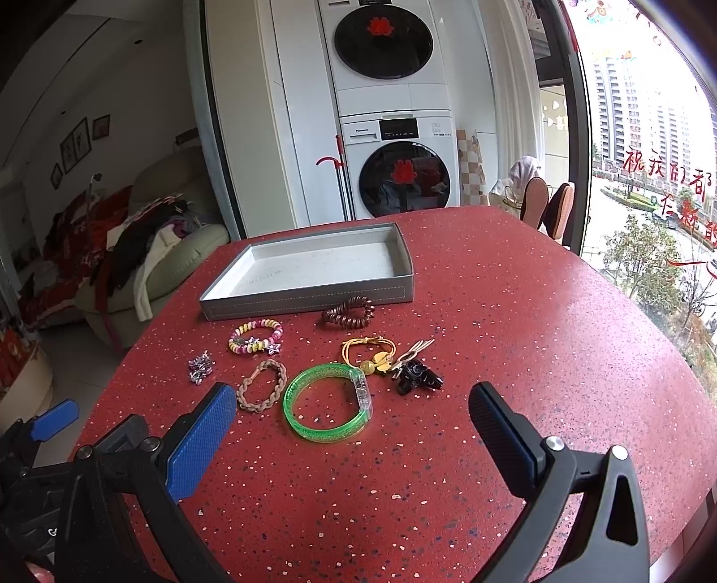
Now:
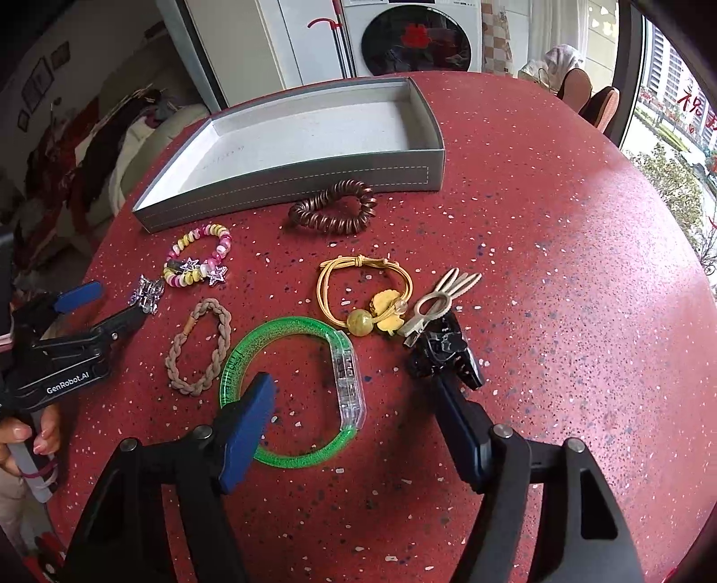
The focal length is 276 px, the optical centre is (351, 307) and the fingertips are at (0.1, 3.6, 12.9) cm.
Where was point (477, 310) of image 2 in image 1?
[434, 358]
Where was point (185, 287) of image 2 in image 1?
[250, 353]
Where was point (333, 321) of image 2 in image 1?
[352, 366]
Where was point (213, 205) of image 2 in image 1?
[263, 307]
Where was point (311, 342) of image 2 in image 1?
[339, 381]
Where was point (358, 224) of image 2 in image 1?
[364, 322]
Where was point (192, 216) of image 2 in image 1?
[245, 313]
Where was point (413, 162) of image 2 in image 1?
[395, 284]
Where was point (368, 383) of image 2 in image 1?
[373, 397]
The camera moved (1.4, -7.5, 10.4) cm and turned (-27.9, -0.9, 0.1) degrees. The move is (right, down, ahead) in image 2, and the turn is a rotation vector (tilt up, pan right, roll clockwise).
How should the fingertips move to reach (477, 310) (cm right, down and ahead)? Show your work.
In image 1: (434, 358)
Lens distortion: small
With the camera's turn undone = (434, 358) rotated by (27.9, 0.9, -0.1) degrees = (441, 220)
Shift in y = 220 − 310 = -90 px
Pixels from centre = 220 − 307 = -87 px
Depth = (focal length × move down − pixels from centre × move ahead) / shift = (276 × (-7.5) − (-87) × 10.4) / (-90) = (-2070 − (-904.8)) / (-90) = -1165.2 / (-90) = 12.9 cm
Right of the camera ≈ 6.4 cm
Down from the camera ≈ 0.1 cm
Offset = (right, down, depth) − fingertips = (6.4, 0.1, 12.9) − (0.1, 3.6, 12.9) = (6.3, -3.5, 0.0) cm
Would closing now pinch that exact spot? no
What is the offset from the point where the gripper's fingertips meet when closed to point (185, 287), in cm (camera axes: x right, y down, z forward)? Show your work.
In image 1: (250, 353)
Lens distortion: too large to triangulate
Depth by eye ≈ 18.4 cm
Right of the camera ≈ -12.7 cm
Down from the camera ≈ -1.5 cm
Offset = (right, down, depth) − fingertips = (-12.7, -1.5, 18.4) − (0.1, 3.6, 12.9) = (-12.8, -5.1, 5.5) cm
Would closing now pinch that exact spot? no
